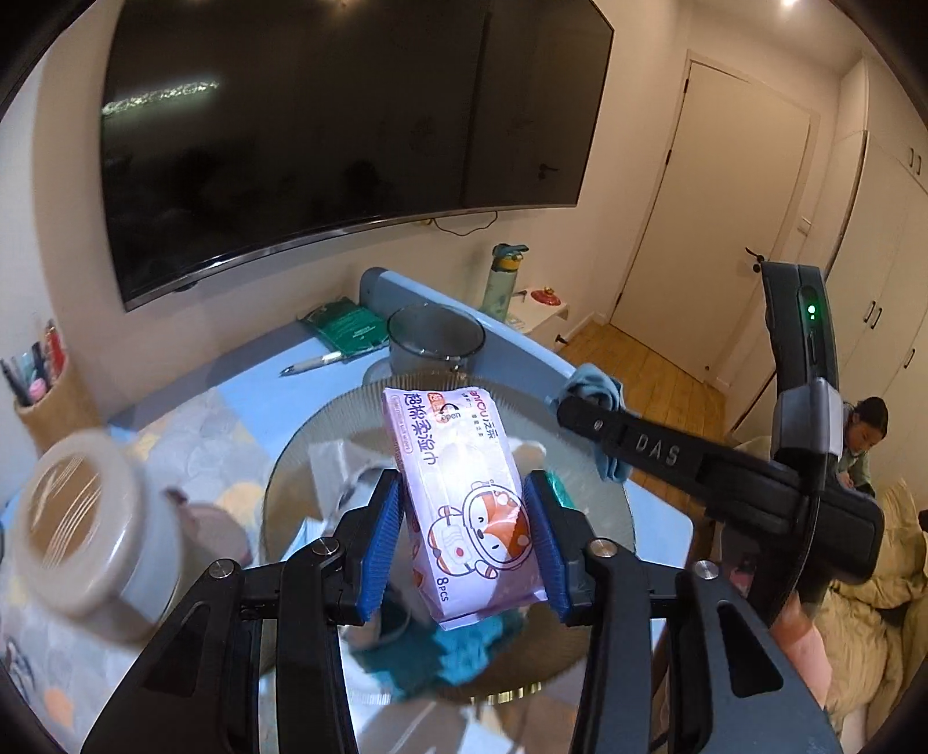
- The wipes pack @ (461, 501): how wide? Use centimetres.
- 3.6 centimetres
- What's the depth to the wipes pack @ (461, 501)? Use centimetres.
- 10.6 centimetres
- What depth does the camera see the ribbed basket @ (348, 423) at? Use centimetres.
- 28.6 centimetres
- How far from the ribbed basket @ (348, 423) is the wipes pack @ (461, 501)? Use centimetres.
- 20.3 centimetres
